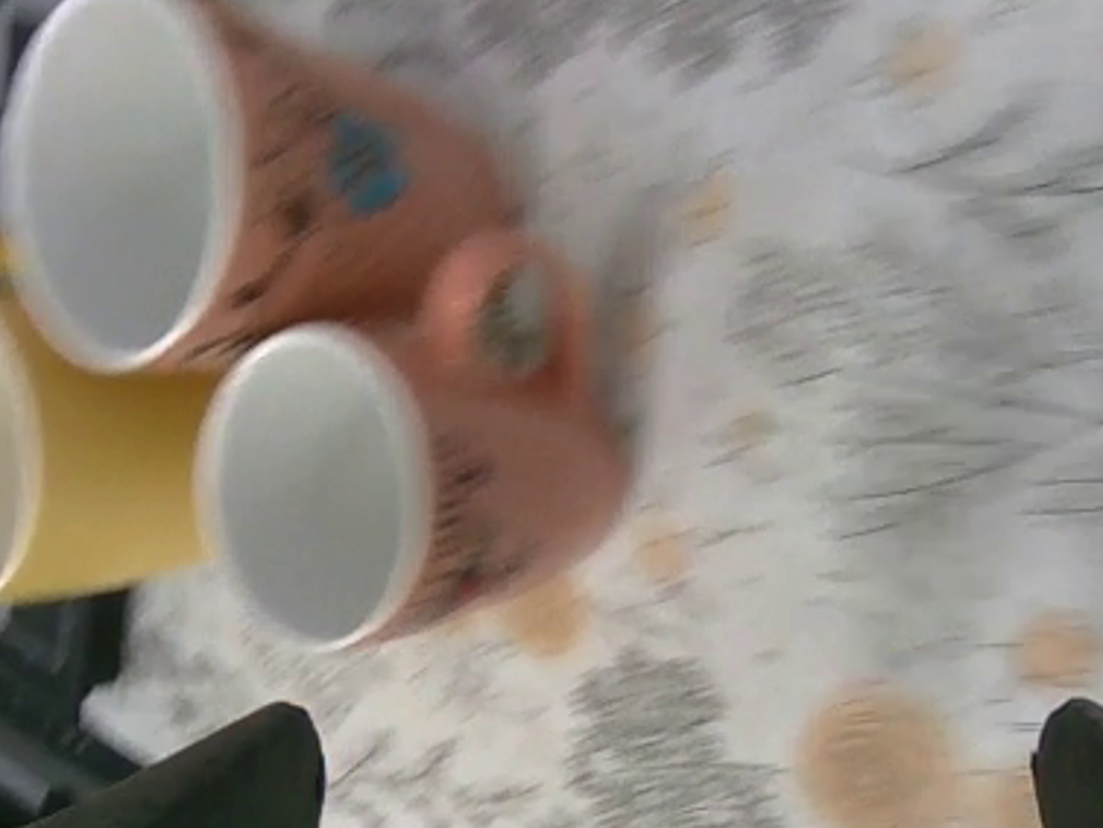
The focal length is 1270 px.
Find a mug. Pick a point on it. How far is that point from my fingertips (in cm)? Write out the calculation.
Where the fingertips would meet: pixel (678, 729), depth ≈ 14.9 cm
Mug: pixel (238, 191), depth ≈ 25.0 cm
Forward = object depth - fingertip depth = 25.0 - 14.9 = 10.1 cm
Right of the fingertips ≈ -8.8 cm
Down from the fingertips ≈ -9.4 cm
Total distance = √(forward² + right² + down²) = √(10.1² + (-8.8)² + (-9.4)²) = 16.4 cm
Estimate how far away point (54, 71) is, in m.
0.28
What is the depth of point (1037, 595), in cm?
27.6
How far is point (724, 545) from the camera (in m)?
0.32
